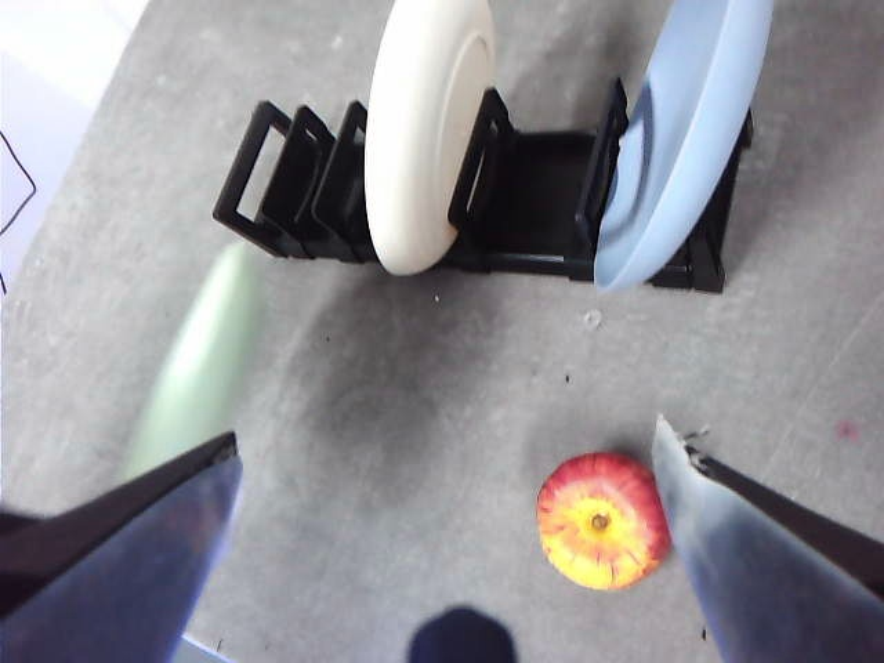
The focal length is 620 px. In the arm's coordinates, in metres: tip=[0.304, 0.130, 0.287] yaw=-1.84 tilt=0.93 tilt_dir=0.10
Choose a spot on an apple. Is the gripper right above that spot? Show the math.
Apple: pixel (597, 520)
Going straight down, the gripper lands at: (641, 565)
Error right in the picture ≈ -0.018 m
Error up in the picture ≈ 0.022 m
Picture right, in the arm's axes = (cos(yaw), sin(yaw)) = (cos(-1.84), sin(-1.84)) = (-0.266, -0.964)
Picture up, in the arm's axes = (-sin(yaw), cos(yaw)) = (0.964, -0.266)
Move = error right · picture right + error up · picture up = -0.018 · (-0.266, -0.964) + 0.022 · (0.964, -0.266) = (0.026, 0.011) m
New position = tip + move = (0.304, 0.130) + (0.026, 0.011) = (0.330, 0.141) m
Distance to move = √(0.026² + 0.011²) = 0.028 m
Lined up (within 0.02 m)? 0.028 ≥ 0.02, so no
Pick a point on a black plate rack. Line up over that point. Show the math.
Black plate rack: pixel (539, 207)
Going straight down, the gripper lands at: (641, 565)
Error right in the picture ≈ -0.045 m
Error up in the picture ≈ 0.251 m
Picture right, in the arm's axes = (cos(yaw), sin(yaw)) = (cos(-1.84), sin(-1.84)) = (-0.266, -0.964)
Picture up, in the arm's axes = (-sin(yaw), cos(yaw)) = (0.964, -0.266)
Move = error right · picture right + error up · picture up = -0.045 · (-0.266, -0.964) + 0.251 · (0.964, -0.266) = (0.254, -0.023) m
New position = tip + move = (0.304, 0.130) + (0.254, -0.023) = (0.558, 0.107) m
Distance to move = √(0.254² + (-0.023)²) = 0.255 m
Lined up before the move (within 0.02 m)? 0.255 ≥ 0.02, so no
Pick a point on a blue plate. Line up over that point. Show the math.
Blue plate: pixel (684, 138)
Going straight down, the gripper lands at: (641, 565)
Error right in the picture ≈ 0.058 m
Error up in the picture ≈ 0.149 m
Picture right, in the arm's axes = (cos(yaw), sin(yaw)) = (cos(-1.84), sin(-1.84)) = (-0.266, -0.964)
Picture up, in the arm's axes = (-sin(yaw), cos(yaw)) = (0.964, -0.266)
Move = error right · picture right + error up · picture up = 0.058 · (-0.266, -0.964) + 0.149 · (0.964, -0.266) = (0.128, -0.096) m
New position = tip + move = (0.304, 0.130) + (0.128, -0.096) = (0.432, 0.034) m
Distance to move = √(0.128² + (-0.096)²) = 0.160 m
Lined up before the move (within 0.02 m)? 0.160 ≥ 0.02, so no
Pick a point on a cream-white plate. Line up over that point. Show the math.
Cream-white plate: pixel (426, 125)
Going straight down, the gripper lands at: (641, 565)
Error right in the picture ≈ -0.068 m
Error up in the picture ≈ 0.219 m
Picture right, in the arm's axes = (cos(yaw), sin(yaw)) = (cos(-1.84), sin(-1.84)) = (-0.266, -0.964)
Picture up, in the arm's axes = (-sin(yaw), cos(yaw)) = (0.964, -0.266)
Move = error right · picture right + error up · picture up = -0.068 · (-0.266, -0.964) + 0.219 · (0.964, -0.266) = (0.229, 0.007) m
New position = tip + move = (0.304, 0.130) + (0.229, 0.007) = (0.533, 0.137) m
Distance to move = √(0.229² + 0.007²) = 0.229 m
Lined up before the move (within 0.02 m)? 0.229 ≥ 0.02, so no
